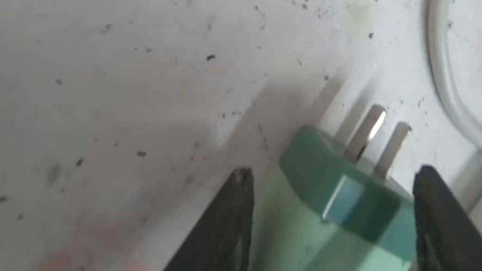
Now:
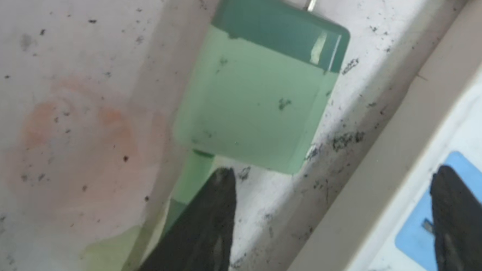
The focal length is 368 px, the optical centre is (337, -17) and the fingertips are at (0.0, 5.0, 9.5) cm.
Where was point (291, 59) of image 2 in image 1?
[369, 244]
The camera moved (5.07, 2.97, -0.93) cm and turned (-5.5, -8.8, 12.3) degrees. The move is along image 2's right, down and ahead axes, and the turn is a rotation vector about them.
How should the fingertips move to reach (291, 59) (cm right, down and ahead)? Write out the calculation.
Match in image 1: (369, 244)
Lens distortion: small
Without the rotation = (369, 244) rotated by (5.5, 8.8, -12.3) degrees = (474, 184)
Shift in x = 474 - 291 = 183 px
Pixels from centre = 474 - 337 = 137 px
Depth = (focal length * move right - pixels from centre * move ahead) / shift = (368 * 5.07 - 137 * (-0.93)) / 183 = (1865.76 - (-127.41)) / 183 = 1993.17 / 183 = 10.9 cm
Right of the camera ≈ -1.4 cm
Down from the camera ≈ 2.1 cm
From the fingertips = (right, down, depth) - fingertips = (-1.4, 2.1, 10.9) - (0.0, 5.0, 9.5) = (-1.4, -2.9, 1.4) cm
If I closed now, would that point be between the fingertips? no
